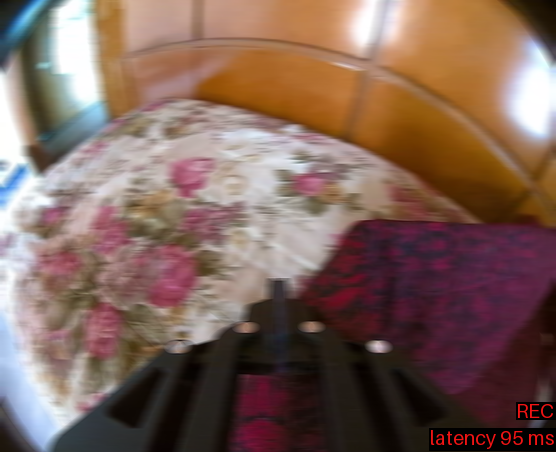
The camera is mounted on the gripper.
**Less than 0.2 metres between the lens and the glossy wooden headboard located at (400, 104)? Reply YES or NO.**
NO

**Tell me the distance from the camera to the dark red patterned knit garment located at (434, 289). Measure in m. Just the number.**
0.159

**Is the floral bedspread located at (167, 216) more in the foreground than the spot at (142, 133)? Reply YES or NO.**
YES

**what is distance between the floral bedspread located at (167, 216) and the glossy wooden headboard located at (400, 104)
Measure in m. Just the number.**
0.370

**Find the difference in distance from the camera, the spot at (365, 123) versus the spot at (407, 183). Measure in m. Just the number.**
0.056

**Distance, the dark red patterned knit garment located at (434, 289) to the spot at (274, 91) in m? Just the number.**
0.416

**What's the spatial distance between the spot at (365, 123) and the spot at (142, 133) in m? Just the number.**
0.383

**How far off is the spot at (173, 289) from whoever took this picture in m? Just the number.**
0.156

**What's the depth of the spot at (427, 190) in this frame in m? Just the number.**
0.265

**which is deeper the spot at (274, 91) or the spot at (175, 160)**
spot at (274, 91)

